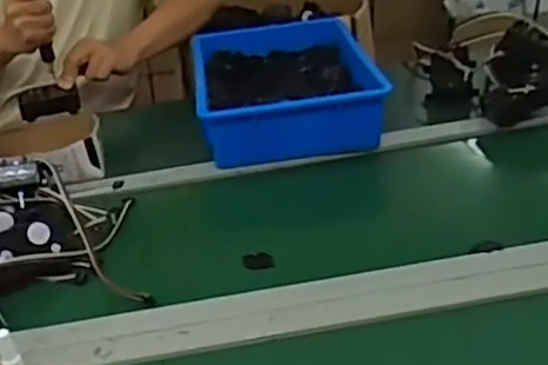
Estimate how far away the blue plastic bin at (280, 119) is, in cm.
121.6
